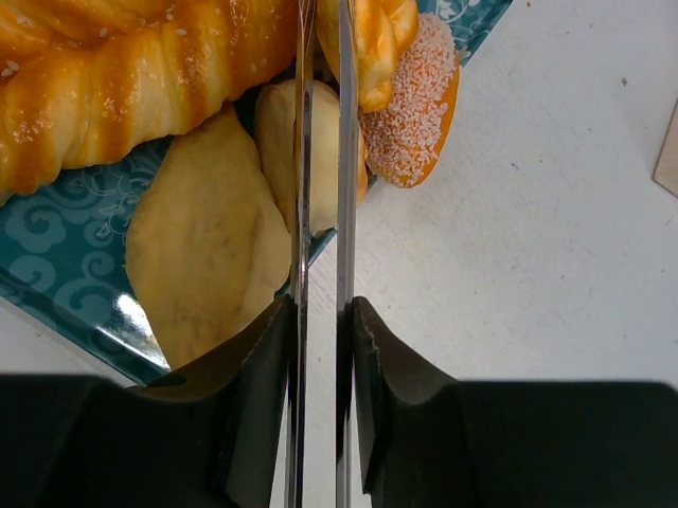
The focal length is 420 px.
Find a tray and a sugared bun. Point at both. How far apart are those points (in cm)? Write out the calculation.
Tray: at (61, 233), depth ≈ 22.6 cm
Sugared bun: at (406, 134), depth ≈ 22.6 cm
Difference in the image plane ≈ 19.7 cm
Depth difference = 22.6 - 22.6 = 0.0 cm
Straight-line distance = √(difference in the image plane² + depth difference²) = √(19.7² + 0.0²) = 19.7 cm
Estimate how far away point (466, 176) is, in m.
0.306
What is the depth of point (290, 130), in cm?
20.0
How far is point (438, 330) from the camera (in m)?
0.296
